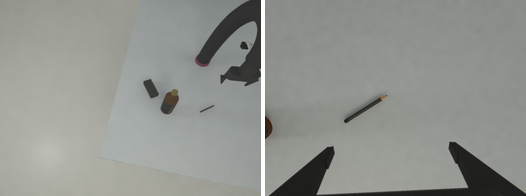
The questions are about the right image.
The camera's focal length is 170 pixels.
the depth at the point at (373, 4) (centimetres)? 27.6
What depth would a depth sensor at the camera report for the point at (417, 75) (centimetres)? 32.6
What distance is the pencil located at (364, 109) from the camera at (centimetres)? 34.0
